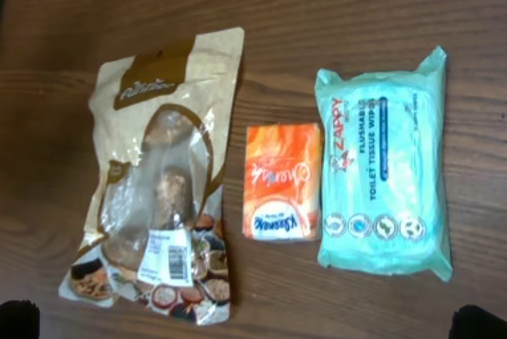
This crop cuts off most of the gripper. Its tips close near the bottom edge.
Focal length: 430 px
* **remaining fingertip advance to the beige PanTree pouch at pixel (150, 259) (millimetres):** 190
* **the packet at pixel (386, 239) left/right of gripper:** right
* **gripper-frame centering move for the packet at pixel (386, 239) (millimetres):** right: 82; down: 72
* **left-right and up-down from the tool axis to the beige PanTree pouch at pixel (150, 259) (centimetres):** left: 7.2; down: 12.5
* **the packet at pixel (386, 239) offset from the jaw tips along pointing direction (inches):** 5.5
